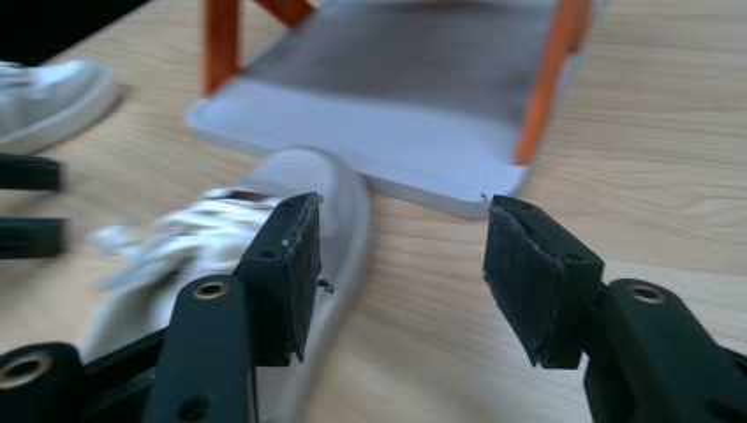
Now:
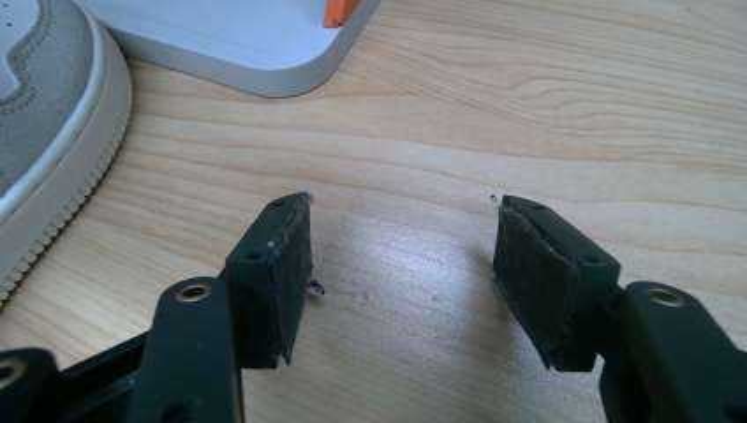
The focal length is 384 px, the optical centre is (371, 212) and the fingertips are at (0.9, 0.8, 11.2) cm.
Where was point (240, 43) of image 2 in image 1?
[449, 179]
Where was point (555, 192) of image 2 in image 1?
[741, 306]
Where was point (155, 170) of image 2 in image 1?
[397, 276]
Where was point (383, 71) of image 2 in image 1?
[560, 195]
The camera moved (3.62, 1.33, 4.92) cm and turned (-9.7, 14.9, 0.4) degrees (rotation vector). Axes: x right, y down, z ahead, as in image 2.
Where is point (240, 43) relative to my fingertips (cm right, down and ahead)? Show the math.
Match in image 1: (449, 179)
Lens distortion: small
Corrected for the turn = (449, 179) rotated by (9.7, -14.9, -0.4) degrees = (348, 113)
Shift in x = 348 - 240 = 108 px
Pixels from centre = 348 - 371 = -23 px
Depth = (focal length * move right - pixels from centre * move ahead) / shift = (384 * 3.62 - (-23) * 4.92) / 108 = (1390.08 - (-113.16)) / 108 = 1503.24 / 108 = 13.9 cm
Right of the camera = (x - centre x) * depth / focal length = (240 - 371) * 13.9 / 384 = -4.7 cm
Down from the camera = (y - centre y) * depth / focal length = (43 - 212) * 13.9 / 384 = -6.1 cm
Offset = (right, down, depth) - fingertips = (-4.7, -6.1, 13.9) - (0.9, 0.8, 11.2) = (-5.6, -6.9, 2.7) cm
Between the fingers? no
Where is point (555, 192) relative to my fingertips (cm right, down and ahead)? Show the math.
Match in image 1: (741, 306)
Lens distortion: small
Corrected for the turn = (741, 306) rotated by (9.7, -14.9, -0.4) degrees = (579, 227)
Shift in y = 227 - 192 = 35 px
Pixels from centre = 227 - 212 = 15 px
Depth = (focal length * move down - pixels from centre * move ahead) / shift = (384 * 1.33 - 15 * 4.92) / 35 = (510.72 - 73.8) / 35 = 436.92 / 35 = 12.5 cm
Right of the camera = (x - centre x) * depth / focal length = (555 - 371) * 12.5 / 384 = 6.0 cm
Down from the camera = (y - centre y) * depth / focal length = (192 - 212) * 12.5 / 384 = -0.7 cm
Offset = (right, down, depth) - fingertips = (6.0, -0.7, 12.5) - (0.9, 0.8, 11.2) = (5.1, -1.5, 1.3) cm
Between the fingers? no
